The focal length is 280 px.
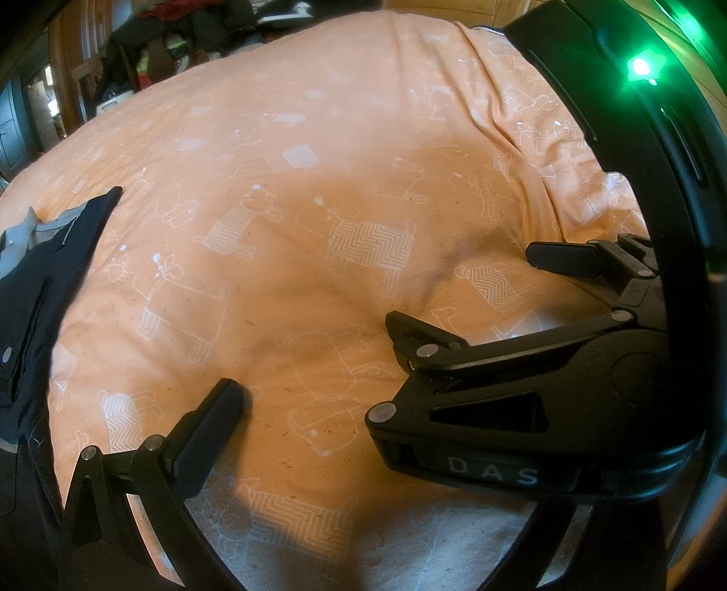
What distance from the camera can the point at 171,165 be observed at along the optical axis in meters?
0.156

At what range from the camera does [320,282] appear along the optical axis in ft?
0.385

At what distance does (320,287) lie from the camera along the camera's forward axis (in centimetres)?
11.7

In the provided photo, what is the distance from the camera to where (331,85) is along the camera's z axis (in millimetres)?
200
